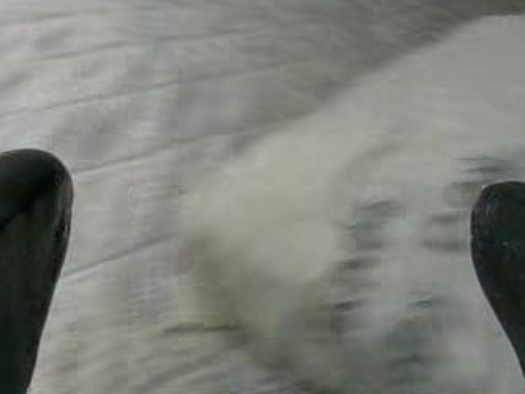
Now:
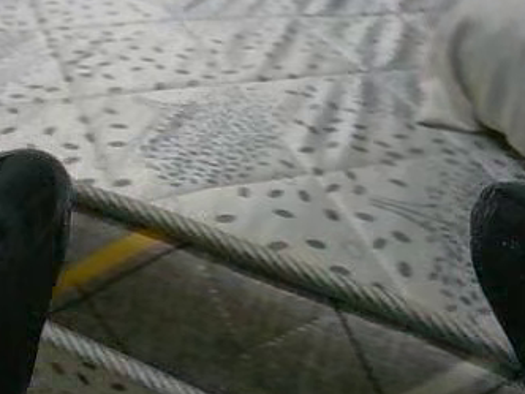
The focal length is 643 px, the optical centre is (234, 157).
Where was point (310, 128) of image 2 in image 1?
[58, 365]
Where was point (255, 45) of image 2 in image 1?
out of view
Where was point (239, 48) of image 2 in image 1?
out of view
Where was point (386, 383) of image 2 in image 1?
out of view
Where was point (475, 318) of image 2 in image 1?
out of view
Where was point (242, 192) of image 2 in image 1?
out of view
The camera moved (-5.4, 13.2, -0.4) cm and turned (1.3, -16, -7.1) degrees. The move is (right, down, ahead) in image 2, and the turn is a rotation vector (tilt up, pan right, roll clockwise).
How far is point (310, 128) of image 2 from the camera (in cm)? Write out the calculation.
In image 1: (58, 365)
Lens distortion: small
Without the rotation = (58, 365) rotated by (-1.3, 16, 7.1) degrees = (217, 361)
Shift in y = 361 - 128 = 233 px
Pixels from centre = 361 - 157 = 204 px
Depth = (focal length * move down - pixels from centre * move ahead) / shift = (643 * 13.2 - 204 * (-0.4)) / 233 = (8487.6 - (-81.6)) / 233 = 8569.2 / 233 = 36.8 cm
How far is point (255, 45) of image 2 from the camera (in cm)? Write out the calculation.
In image 1: out of view, so can't triangulate
Depth by eye ~ 45.8 cm
